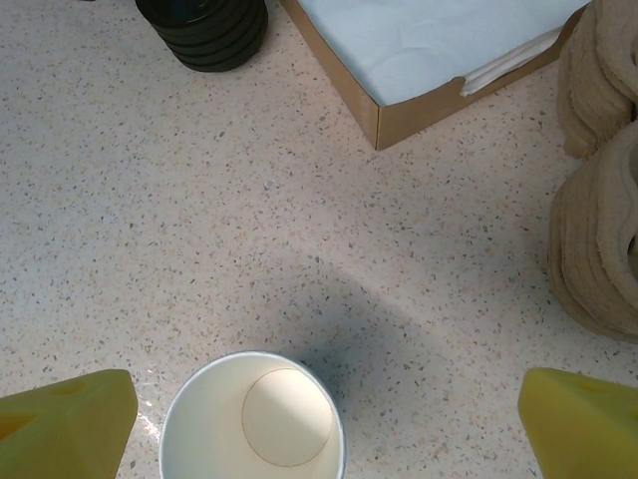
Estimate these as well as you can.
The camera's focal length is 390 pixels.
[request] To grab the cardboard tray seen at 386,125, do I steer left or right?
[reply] Right
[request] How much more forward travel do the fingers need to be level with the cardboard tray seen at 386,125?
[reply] 0.212 m
